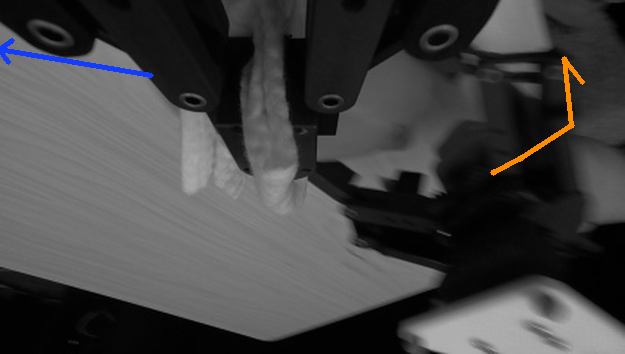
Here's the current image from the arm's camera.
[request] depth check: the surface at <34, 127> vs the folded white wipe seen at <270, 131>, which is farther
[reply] Checking the surface at <34, 127> against the folded white wipe seen at <270, 131>, the farther from the camera turns out to be the surface at <34, 127>.
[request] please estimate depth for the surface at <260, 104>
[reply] The estimated depth of the surface at <260, 104> from the camera is 7.6 centimetres.
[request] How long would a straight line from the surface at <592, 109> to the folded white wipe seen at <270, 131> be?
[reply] The distance from the surface at <592, 109> to the folded white wipe seen at <270, 131> is 142.3 centimetres.
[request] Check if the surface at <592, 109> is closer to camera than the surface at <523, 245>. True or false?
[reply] false
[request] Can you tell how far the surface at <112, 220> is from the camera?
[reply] The camera's distance to the surface at <112, 220> comes out to 33.7 centimetres.
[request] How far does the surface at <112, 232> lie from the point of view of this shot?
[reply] In this image, the depth of the surface at <112, 232> is roughly 35.3 centimetres.
